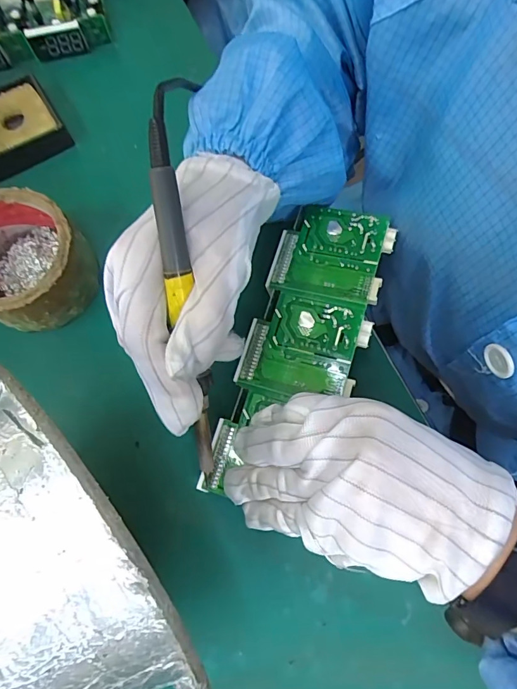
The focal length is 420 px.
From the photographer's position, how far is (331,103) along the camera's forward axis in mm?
280

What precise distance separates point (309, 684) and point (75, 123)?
0.434 m

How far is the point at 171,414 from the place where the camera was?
0.208 meters

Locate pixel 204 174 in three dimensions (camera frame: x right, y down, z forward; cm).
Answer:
(-2.8, -8.9, 21.9)

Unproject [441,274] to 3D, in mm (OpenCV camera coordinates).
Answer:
(113, -43, 259)

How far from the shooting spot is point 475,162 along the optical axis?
219mm

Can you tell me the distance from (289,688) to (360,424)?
0.561 feet

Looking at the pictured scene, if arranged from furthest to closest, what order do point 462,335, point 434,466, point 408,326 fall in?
point 408,326
point 462,335
point 434,466

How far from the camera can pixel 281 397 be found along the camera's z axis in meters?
0.266

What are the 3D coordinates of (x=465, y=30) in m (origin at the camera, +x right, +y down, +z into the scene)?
(0.105, -0.159, 0.213)

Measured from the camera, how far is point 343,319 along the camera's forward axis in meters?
0.270

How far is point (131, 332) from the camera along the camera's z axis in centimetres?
20.1

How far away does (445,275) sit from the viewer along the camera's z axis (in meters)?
0.257

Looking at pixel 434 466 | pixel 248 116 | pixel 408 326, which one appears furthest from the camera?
pixel 408 326

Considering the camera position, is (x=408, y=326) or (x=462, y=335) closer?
(x=462, y=335)

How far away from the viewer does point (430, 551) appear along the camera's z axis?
18.0cm

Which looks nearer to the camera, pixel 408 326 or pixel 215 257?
pixel 215 257

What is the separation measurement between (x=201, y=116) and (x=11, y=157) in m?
0.183

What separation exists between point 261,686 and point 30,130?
0.418 meters

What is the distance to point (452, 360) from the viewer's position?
0.289 meters

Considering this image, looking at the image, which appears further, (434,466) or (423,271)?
(423,271)

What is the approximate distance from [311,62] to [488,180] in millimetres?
126

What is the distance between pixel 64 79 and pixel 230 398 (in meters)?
0.310
